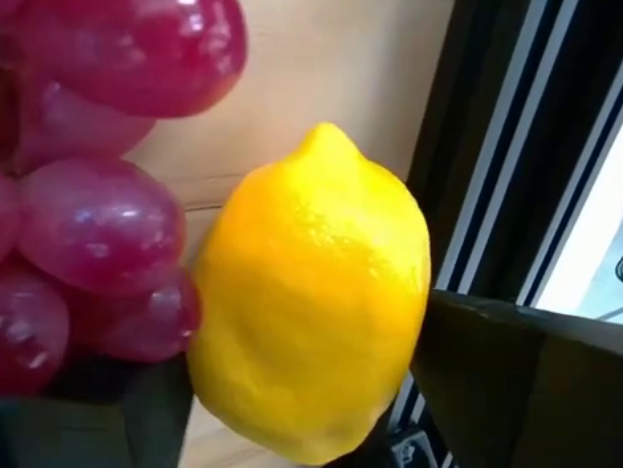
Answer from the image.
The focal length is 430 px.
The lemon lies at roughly 7.5 centimetres from the camera.
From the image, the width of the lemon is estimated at 4.4 centimetres.
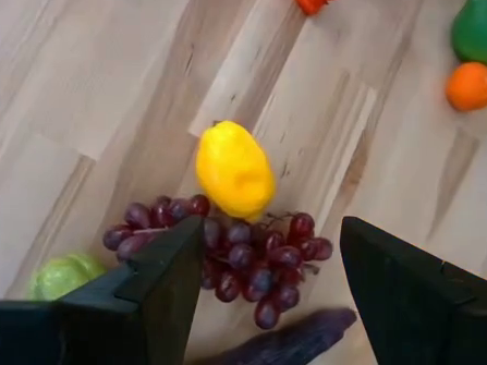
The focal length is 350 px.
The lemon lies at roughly 22.3 centimetres from the camera.
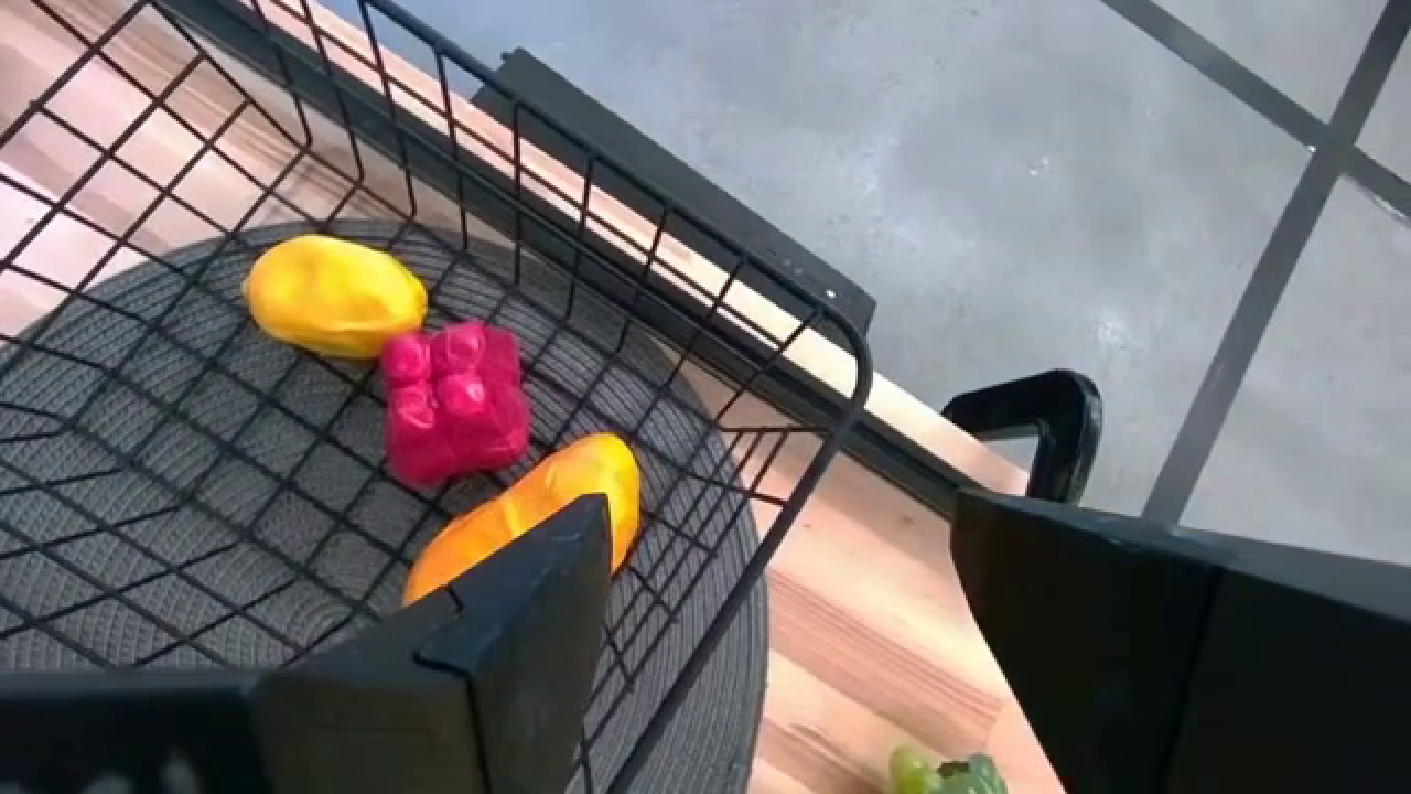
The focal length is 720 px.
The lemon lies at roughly 28.1 centimetres from the camera.
